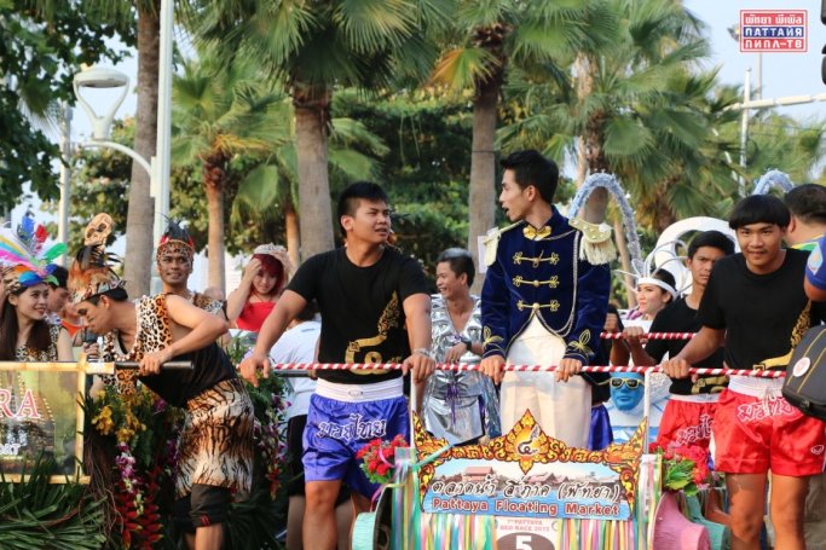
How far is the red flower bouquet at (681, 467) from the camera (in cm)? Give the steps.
Opposite edges: (652, 450), (708, 450)
Actual span ≈ 24.0 cm
Span in the image = 708 - 652 = 56 px
Focal length ≈ 2880 px
Distance from the camera = focal length × actual span / span in the image = 2880 × 24.0 / 56 = 1234.3 cm
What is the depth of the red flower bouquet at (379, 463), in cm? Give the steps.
Opposite edges: (362, 447), (406, 447)
Actual span ≈ 20.2 cm
Span in the image = 406 - 362 = 44 px
Distance from the camera = focal length × actual span / span in the image = 2880 × 20.2 / 44 = 1322.2 cm
